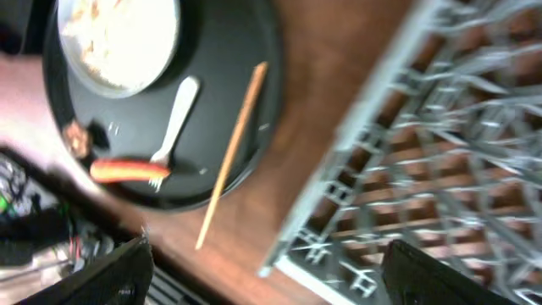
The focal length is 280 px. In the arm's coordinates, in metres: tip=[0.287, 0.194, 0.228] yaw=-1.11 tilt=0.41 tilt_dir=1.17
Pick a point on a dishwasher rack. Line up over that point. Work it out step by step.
Dishwasher rack: pixel (440, 152)
Going straight down, the gripper lands at: (325, 159)
Error right in the picture ≈ 0.115 m
Error up in the picture ≈ 0.014 m
Picture right, in the arm's axes = (cos(yaw), sin(yaw)) = (cos(-1.11), sin(-1.11)) = (0.445, -0.896)
Picture up, in the arm's axes = (-sin(yaw), cos(yaw)) = (0.896, 0.445)
Move = error right · picture right + error up · picture up = 0.115 · (0.445, -0.896) + 0.014 · (0.896, 0.445) = (0.064, -0.097) m
Goal = tip + move = (0.287, 0.194) + (0.064, -0.097) = (0.351, 0.097) m
Distance to move = √(0.064² + (-0.097)²) = 0.116 m
Lined up before the move (within 0.02 m)? 0.116 ≥ 0.02, so no
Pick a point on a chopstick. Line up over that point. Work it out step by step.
Chopstick: pixel (233, 140)
Going straight down, the gripper lands at: (325, 159)
Error right in the picture ≈ -0.106 m
Error up in the picture ≈ 0.021 m
Picture right, in the arm's axes = (cos(yaw), sin(yaw)) = (cos(-1.11), sin(-1.11)) = (0.445, -0.896)
Picture up, in the arm's axes = (-sin(yaw), cos(yaw)) = (0.896, 0.445)
Move = error right · picture right + error up · picture up = -0.106 · (0.445, -0.896) + 0.021 · (0.896, 0.445) = (-0.028, 0.104) m
Goal = tip + move = (0.287, 0.194) + (-0.028, 0.104) = (0.259, 0.298) m
Distance to move = √((-0.028)² + 0.104²) = 0.108 m
Lined up before the move (within 0.02 m)? 0.108 ≥ 0.02, so no
